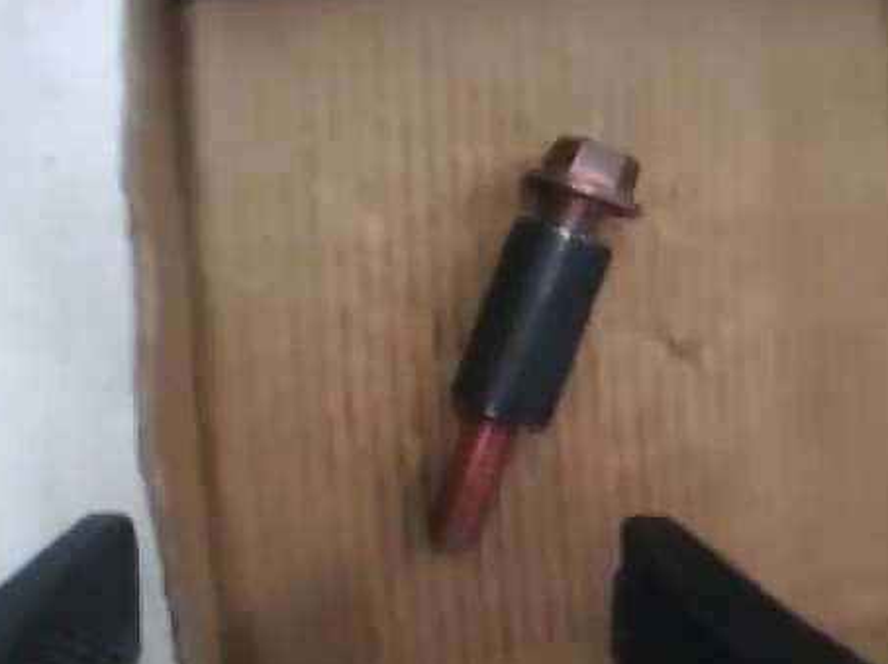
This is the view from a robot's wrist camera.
Input: Can you estimate how long the black sleeve seen at <536, 328> is?
Output: At full length, the black sleeve seen at <536, 328> measures close to 3.3 cm.
Input: Width of the black sleeve seen at <536, 328> please.
Output: From the image, the width of the black sleeve seen at <536, 328> is estimated at 1.7 cm.
Input: What is the depth value of the black sleeve seen at <536, 328>?
Output: The black sleeve seen at <536, 328> is at a depth of 15.7 cm.
